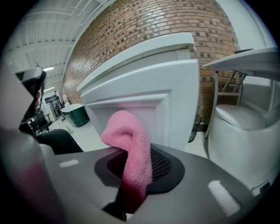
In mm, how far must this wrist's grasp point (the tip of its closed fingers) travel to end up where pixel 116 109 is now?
72

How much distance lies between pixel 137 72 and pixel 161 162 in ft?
0.380

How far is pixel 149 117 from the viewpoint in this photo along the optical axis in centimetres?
9.6

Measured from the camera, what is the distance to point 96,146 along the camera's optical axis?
0.831 meters

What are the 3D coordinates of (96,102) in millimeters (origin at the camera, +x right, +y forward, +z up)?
(-106, 140, 21)

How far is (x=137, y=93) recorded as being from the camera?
8.6 centimetres

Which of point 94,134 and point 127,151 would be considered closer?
point 127,151

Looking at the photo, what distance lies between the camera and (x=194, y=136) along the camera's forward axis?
0.588 meters

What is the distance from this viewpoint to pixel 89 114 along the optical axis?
19.2 centimetres

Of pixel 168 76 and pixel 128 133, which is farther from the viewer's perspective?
pixel 128 133

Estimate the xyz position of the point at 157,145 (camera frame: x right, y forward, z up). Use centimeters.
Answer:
(2.5, 9.3, -5.3)

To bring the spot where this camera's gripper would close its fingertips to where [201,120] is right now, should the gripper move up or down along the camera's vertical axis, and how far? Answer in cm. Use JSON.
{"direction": "down", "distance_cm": 4.6}

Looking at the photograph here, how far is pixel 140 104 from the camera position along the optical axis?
0.092m

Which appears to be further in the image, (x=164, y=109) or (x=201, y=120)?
(x=201, y=120)

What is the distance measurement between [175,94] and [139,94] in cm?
4.4

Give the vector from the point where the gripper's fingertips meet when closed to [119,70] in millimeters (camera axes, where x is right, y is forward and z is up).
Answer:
(-107, 205, 270)

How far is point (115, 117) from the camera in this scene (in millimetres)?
107

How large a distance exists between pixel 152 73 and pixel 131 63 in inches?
10.98

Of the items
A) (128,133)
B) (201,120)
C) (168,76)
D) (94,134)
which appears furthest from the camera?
(94,134)

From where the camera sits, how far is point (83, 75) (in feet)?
4.016

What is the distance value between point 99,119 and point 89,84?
498 millimetres

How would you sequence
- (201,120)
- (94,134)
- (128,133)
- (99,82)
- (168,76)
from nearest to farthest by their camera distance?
(168,76), (128,133), (99,82), (201,120), (94,134)

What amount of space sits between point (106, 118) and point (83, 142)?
135.1 cm

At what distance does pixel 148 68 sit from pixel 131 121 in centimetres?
7.5

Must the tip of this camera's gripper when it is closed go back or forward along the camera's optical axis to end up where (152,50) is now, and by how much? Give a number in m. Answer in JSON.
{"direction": "forward", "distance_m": 0.086}

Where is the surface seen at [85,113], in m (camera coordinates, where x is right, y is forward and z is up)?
(-1.643, 1.601, -0.082)

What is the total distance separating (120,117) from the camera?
0.104 metres
